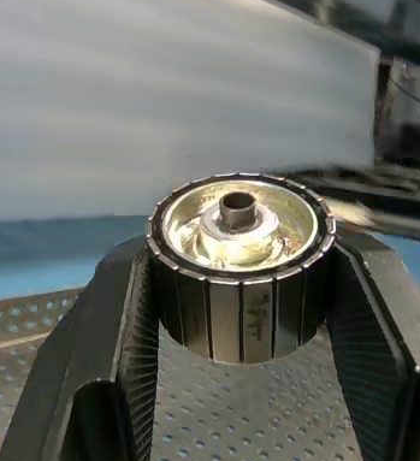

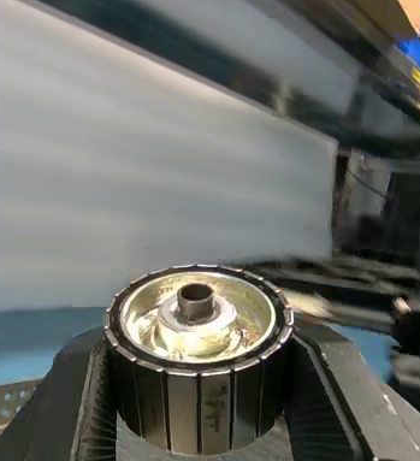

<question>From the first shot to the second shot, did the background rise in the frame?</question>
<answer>no</answer>
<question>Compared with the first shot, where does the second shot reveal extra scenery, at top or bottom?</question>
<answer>top</answer>
